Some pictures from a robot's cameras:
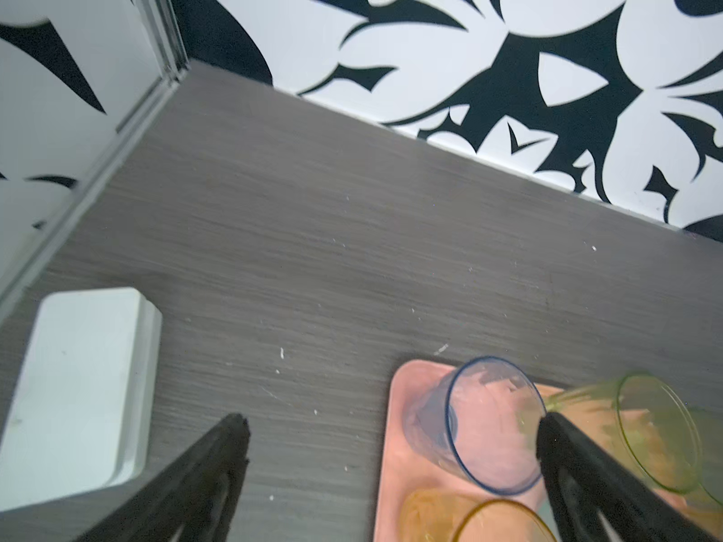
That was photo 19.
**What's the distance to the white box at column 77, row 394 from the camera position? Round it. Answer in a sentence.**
The white box at column 77, row 394 lies at roughly 0.25 m from the camera.

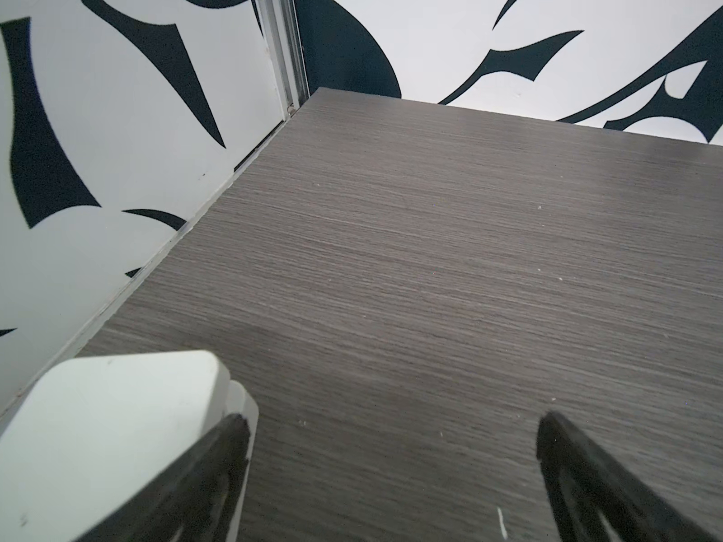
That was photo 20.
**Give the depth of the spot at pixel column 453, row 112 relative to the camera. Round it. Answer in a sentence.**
Measured from the camera, the spot at pixel column 453, row 112 is 0.35 m away.

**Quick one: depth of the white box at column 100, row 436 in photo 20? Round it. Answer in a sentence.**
The photo places the white box at column 100, row 436 in photo 20 at a depth of 0.11 m.

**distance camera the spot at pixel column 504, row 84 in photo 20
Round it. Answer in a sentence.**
The depth of the spot at pixel column 504, row 84 in photo 20 is 0.36 m.

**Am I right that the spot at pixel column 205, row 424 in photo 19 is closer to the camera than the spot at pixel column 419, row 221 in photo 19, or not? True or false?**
true

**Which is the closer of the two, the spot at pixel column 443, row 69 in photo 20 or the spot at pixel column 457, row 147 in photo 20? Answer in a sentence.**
Comparing the spot at pixel column 443, row 69 in photo 20 and the spot at pixel column 457, row 147 in photo 20, the smaller distance from the camera belongs to the spot at pixel column 457, row 147 in photo 20.

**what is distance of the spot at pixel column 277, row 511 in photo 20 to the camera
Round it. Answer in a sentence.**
The spot at pixel column 277, row 511 in photo 20 lies at roughly 0.14 m from the camera.

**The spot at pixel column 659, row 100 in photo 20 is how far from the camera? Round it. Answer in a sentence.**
The estimated depth of the spot at pixel column 659, row 100 in photo 20 from the camera is 0.31 m.

